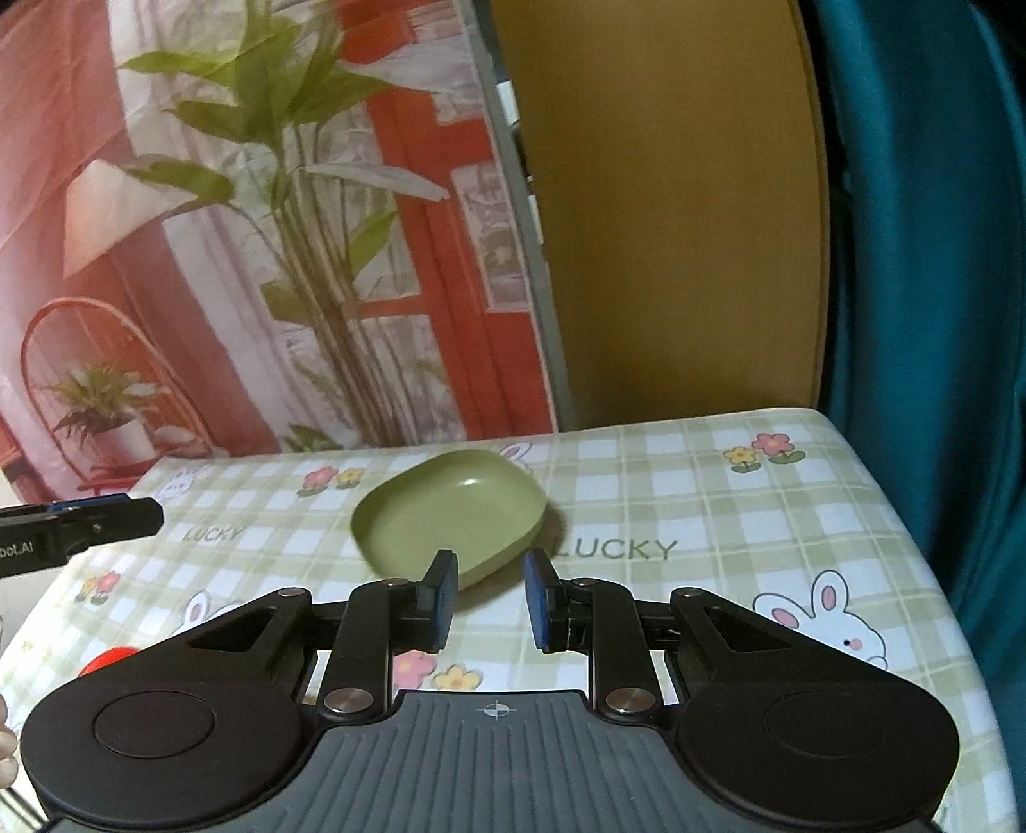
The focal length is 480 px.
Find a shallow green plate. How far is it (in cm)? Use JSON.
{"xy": [468, 502], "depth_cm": 42.0}
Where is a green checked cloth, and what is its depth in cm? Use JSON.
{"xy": [760, 510], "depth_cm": 33.5}
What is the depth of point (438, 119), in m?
0.37
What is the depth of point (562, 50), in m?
0.34
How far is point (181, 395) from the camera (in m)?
0.61
